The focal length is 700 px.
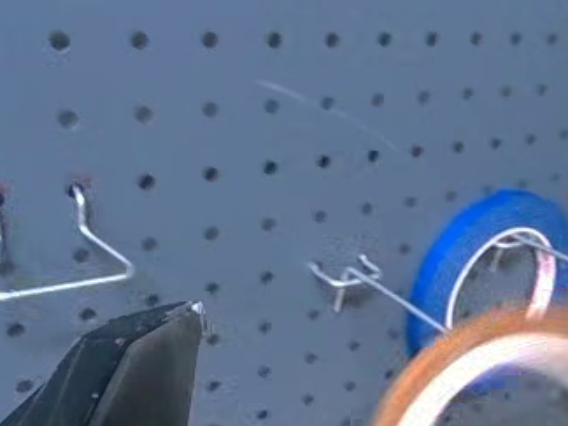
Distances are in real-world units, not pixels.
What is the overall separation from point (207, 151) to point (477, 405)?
0.792 feet

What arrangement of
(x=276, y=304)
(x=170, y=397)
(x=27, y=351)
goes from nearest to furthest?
(x=170, y=397), (x=27, y=351), (x=276, y=304)

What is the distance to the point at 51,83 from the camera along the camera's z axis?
226 millimetres

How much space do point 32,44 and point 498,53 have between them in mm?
191

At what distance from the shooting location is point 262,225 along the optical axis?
0.28 meters

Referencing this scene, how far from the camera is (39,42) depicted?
220mm

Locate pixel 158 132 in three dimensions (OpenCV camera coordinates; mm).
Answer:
(-42, -27, 247)

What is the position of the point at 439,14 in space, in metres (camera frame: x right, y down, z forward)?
(0.064, -0.081, 0.282)

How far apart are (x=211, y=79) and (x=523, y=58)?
0.496ft

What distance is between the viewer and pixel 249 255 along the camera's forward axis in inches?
11.12

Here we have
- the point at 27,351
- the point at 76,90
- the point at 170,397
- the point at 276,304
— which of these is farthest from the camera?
the point at 276,304

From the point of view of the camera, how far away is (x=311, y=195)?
0.28m

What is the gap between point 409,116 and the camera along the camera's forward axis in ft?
0.96

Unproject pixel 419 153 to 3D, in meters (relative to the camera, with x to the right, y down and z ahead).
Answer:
(0.060, -0.026, 0.305)

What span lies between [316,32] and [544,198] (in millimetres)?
162

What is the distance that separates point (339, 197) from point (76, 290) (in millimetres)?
109

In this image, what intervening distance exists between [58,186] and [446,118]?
0.533ft

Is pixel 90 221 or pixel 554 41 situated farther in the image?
pixel 554 41

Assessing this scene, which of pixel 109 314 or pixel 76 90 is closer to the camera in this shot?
pixel 76 90

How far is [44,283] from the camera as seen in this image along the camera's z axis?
248 mm

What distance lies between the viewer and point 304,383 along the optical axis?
0.32 m

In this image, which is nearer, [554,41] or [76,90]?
[76,90]

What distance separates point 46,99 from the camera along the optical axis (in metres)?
0.23
